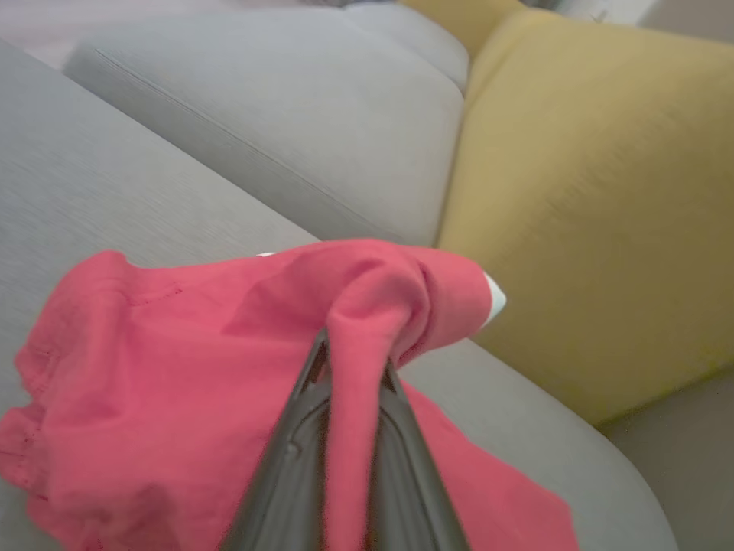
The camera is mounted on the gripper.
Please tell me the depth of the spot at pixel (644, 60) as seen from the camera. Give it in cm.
Around 40.3 centimeters.
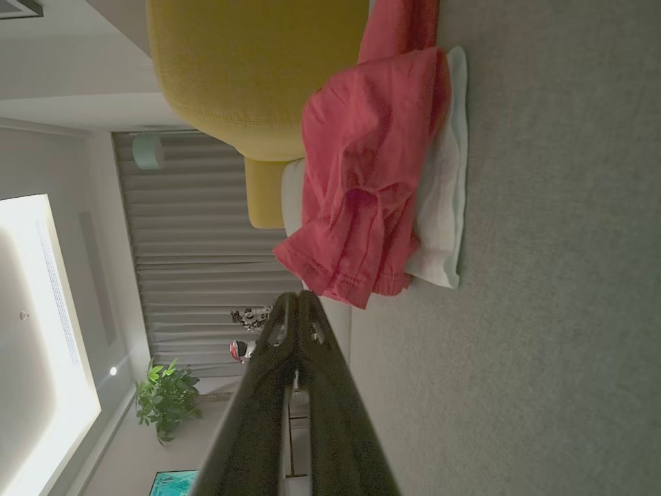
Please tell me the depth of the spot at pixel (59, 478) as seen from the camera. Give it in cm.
Around 248.0 centimeters.
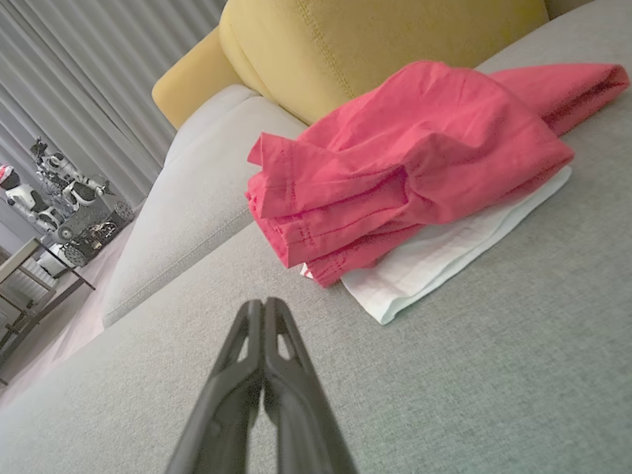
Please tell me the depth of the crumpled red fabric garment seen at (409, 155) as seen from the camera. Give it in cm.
Around 21.0 centimeters.
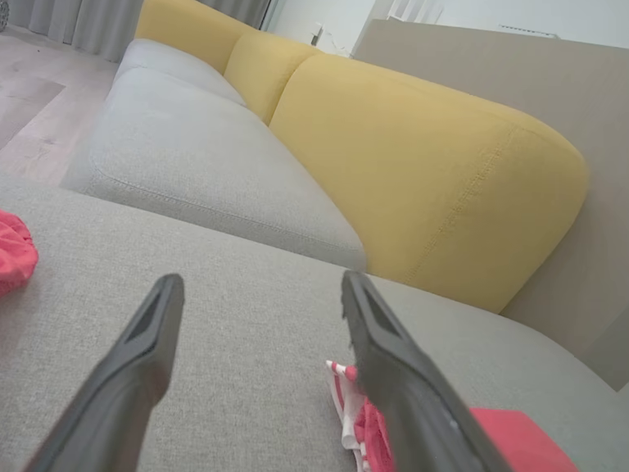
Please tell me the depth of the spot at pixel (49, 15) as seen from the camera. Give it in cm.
Around 287.5 centimeters.
